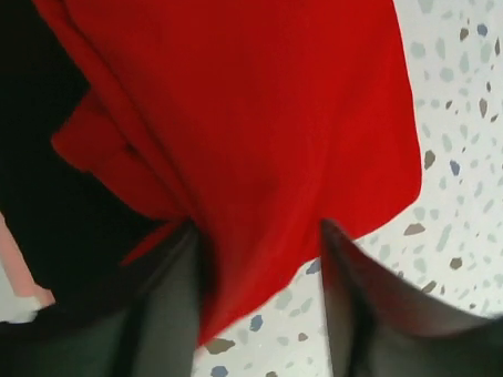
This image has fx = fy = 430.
* **left/right shift for the red cloth located at (246,109):** left by 0.6 cm
* **the red cloth located at (246,109) ahead of fingertips along the tool axis:** 3.9 cm
